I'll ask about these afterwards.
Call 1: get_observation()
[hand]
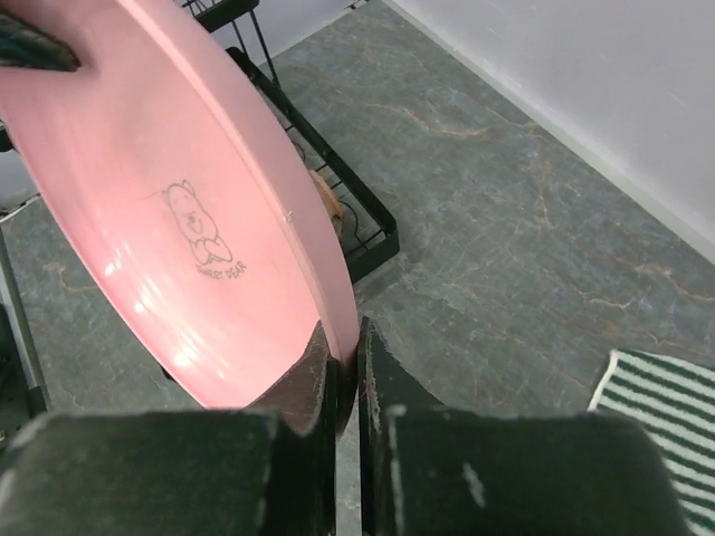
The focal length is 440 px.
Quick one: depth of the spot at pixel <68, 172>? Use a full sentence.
Looking through the camera, the spot at pixel <68, 172> is about 19.4 cm away.
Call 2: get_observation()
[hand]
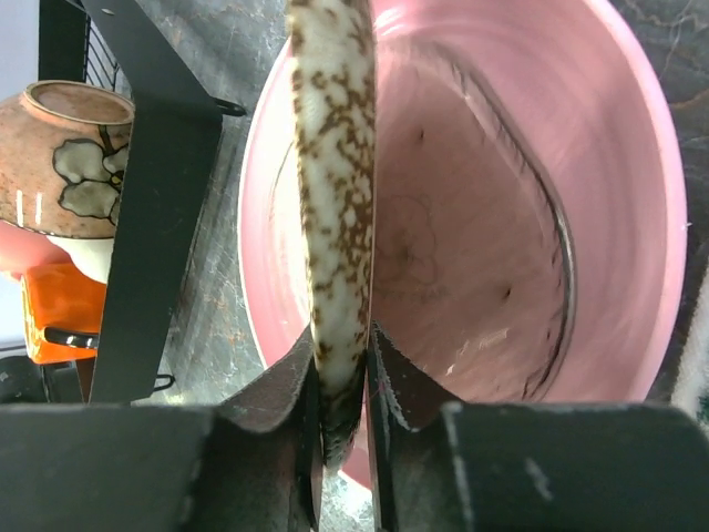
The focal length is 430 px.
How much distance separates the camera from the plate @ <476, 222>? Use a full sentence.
The image puts the plate @ <476, 222> at a depth of 15.3 cm.
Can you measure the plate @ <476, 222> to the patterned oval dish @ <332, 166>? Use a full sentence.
Between the plate @ <476, 222> and the patterned oval dish @ <332, 166>, the distance is 8.9 cm.
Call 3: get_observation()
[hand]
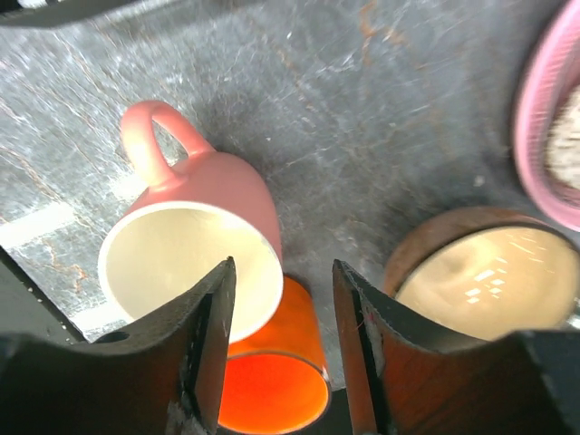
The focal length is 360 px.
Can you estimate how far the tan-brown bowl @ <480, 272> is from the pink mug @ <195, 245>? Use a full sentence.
The pink mug @ <195, 245> and the tan-brown bowl @ <480, 272> sit about 21.7 cm from each other.
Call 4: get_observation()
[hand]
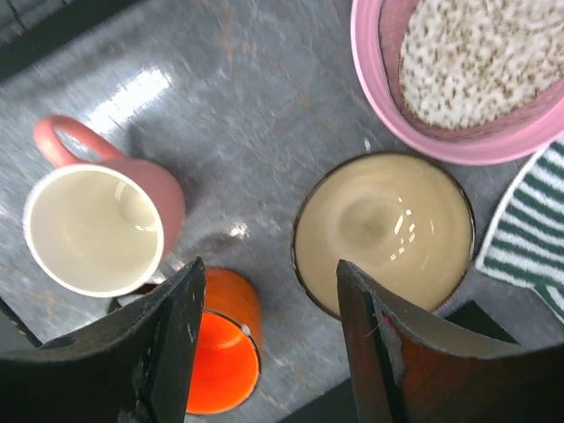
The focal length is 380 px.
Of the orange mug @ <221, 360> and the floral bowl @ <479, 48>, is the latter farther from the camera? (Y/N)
N
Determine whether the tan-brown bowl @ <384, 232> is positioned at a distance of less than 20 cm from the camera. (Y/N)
N
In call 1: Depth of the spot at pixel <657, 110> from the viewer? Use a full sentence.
From the lens, the spot at pixel <657, 110> is about 45.4 cm away.
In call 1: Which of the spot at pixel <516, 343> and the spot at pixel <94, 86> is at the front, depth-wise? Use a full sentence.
Checking the spot at pixel <516, 343> against the spot at pixel <94, 86>, the one with less depth is the spot at pixel <94, 86>.
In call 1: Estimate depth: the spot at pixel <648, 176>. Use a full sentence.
Along the camera's viewing axis, the spot at pixel <648, 176> is 50.6 cm out.
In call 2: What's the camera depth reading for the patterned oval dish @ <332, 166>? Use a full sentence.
Along the camera's viewing axis, the patterned oval dish @ <332, 166> is 7.8 cm out.
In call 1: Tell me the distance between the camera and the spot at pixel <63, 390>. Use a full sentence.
The spot at pixel <63, 390> has a depth from the camera of 51.8 cm.
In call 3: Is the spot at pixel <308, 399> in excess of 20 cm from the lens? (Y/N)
Y
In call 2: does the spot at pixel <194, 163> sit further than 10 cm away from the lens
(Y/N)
Y
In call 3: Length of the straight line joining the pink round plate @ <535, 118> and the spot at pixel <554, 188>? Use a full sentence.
distance from the pink round plate @ <535, 118> to the spot at pixel <554, 188> is roughly 5.8 cm
